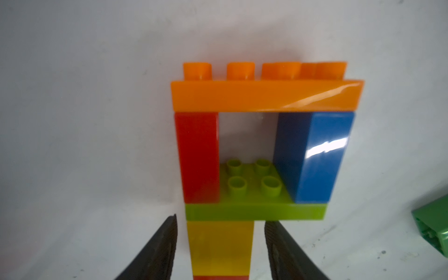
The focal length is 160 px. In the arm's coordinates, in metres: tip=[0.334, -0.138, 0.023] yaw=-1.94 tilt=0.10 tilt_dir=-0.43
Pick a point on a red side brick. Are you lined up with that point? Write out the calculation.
Red side brick: at (197, 157)
Where the gripper would land: (222, 225)
Error right in the picture ≈ -0.009 m
Error up in the picture ≈ 0.053 m
Picture right, in the arm's axes = (cos(yaw), sin(yaw)) = (cos(-1.94), sin(-1.94)) = (-0.361, -0.933)
Picture up, in the arm's axes = (-sin(yaw), cos(yaw)) = (0.933, -0.361)
Move = error right × picture right + error up × picture up = -0.009 × (-0.361, -0.933) + 0.053 × (0.933, -0.361) = (0.053, -0.011) m
Goal = tip + move = (0.334, -0.138) + (0.053, -0.011) = (0.387, -0.149) m
Length of the move = √(0.053² + (-0.011)²) = 0.054 m
Lined up (within 0.02 m)? 0.054 ≥ 0.02, so no
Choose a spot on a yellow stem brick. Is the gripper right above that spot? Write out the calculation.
Yellow stem brick: at (219, 244)
Where the gripper would land: (222, 225)
Error right in the picture ≈ -0.002 m
Error up in the picture ≈ 0.007 m (measured in the arm's xy plane; from this camera angle, the point appears below the landing spot)
Picture right, in the arm's axes = (cos(yaw), sin(yaw)) = (cos(-1.94), sin(-1.94)) = (-0.361, -0.933)
Picture up, in the arm's axes = (-sin(yaw), cos(yaw)) = (0.933, -0.361)
Move = error right × picture right + error up × picture up = -0.002 × (-0.361, -0.933) + 0.007 × (0.933, -0.361) = (0.007, -0.001) m
Goal = tip + move = (0.334, -0.138) + (0.007, -0.001) = (0.341, -0.139) m
Length of the move = √(0.007² + (-0.001)²) = 0.007 m
Lined up (within 0.02 m)? 0.007 < 0.02, so yes
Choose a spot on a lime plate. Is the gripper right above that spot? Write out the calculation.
Lime plate: at (254, 211)
Where the gripper would land: (222, 225)
Error right in the picture ≈ 0.014 m
Error up in the picture ≈ 0.028 m
Picture right, in the arm's axes = (cos(yaw), sin(yaw)) = (cos(-1.94), sin(-1.94)) = (-0.361, -0.933)
Picture up, in the arm's axes = (-sin(yaw), cos(yaw)) = (0.933, -0.361)
Move = error right × picture right + error up × picture up = 0.014 × (-0.361, -0.933) + 0.028 × (0.933, -0.361) = (0.021, -0.023) m
Goal = tip + move = (0.334, -0.138) + (0.021, -0.023) = (0.355, -0.161) m
Length of the move = √(0.021² + (-0.023)²) = 0.031 m
Lined up (within 0.02 m)? 0.031 ≥ 0.02, so no
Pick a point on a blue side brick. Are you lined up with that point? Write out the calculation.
Blue side brick: at (320, 157)
Where the gripper would land: (222, 225)
Error right in the picture ≈ 0.039 m
Error up in the picture ≈ 0.052 m
Picture right, in the arm's axes = (cos(yaw), sin(yaw)) = (cos(-1.94), sin(-1.94)) = (-0.361, -0.933)
Picture up, in the arm's axes = (-sin(yaw), cos(yaw)) = (0.933, -0.361)
Move = error right × picture right + error up × picture up = 0.039 × (-0.361, -0.933) + 0.052 × (0.933, -0.361) = (0.034, -0.055) m
Goal = tip + move = (0.334, -0.138) + (0.034, -0.055) = (0.368, -0.193) m
Length of the move = √(0.034² + (-0.055)²) = 0.065 m
Lined up (within 0.02 m)? 0.065 ≥ 0.02, so no
